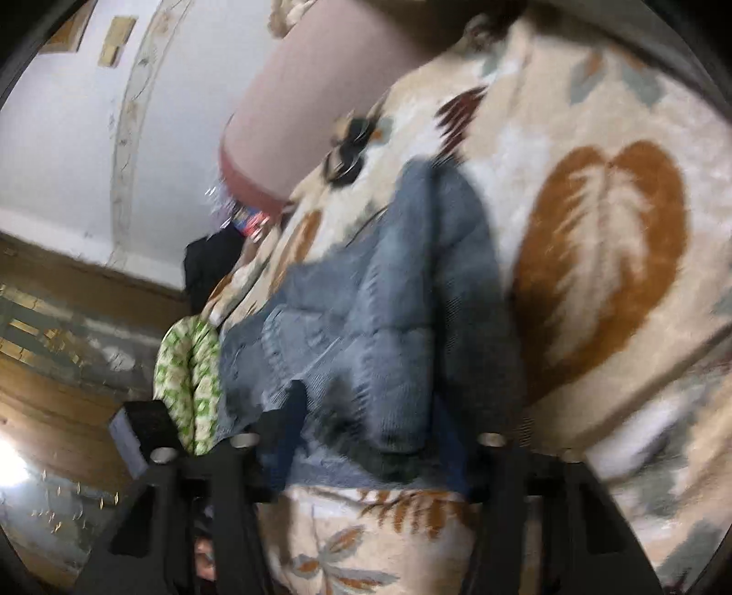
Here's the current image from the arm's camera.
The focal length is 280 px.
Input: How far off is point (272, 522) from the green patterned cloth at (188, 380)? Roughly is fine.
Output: 397 millimeters
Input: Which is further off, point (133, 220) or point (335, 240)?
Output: Point (133, 220)
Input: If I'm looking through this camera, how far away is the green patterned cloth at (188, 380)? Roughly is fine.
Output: 515 millimeters
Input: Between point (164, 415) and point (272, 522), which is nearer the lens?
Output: Point (164, 415)
